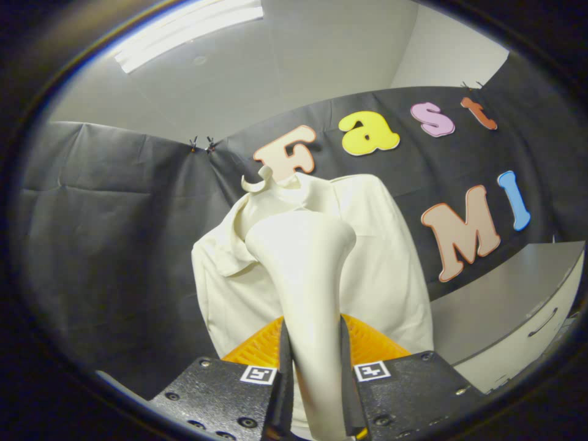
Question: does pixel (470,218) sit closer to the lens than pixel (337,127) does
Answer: yep

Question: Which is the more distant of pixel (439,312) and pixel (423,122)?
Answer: pixel (423,122)

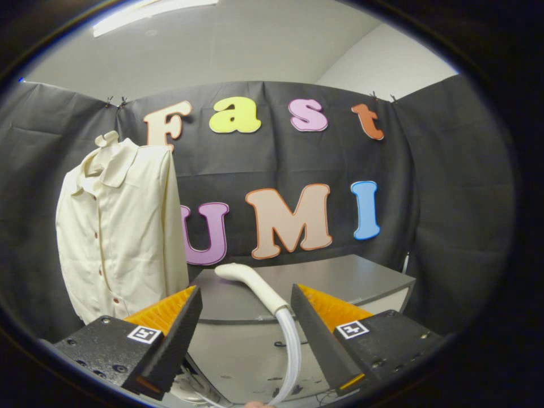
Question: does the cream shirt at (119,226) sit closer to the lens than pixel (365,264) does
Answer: yep

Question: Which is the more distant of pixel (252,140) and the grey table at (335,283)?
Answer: pixel (252,140)

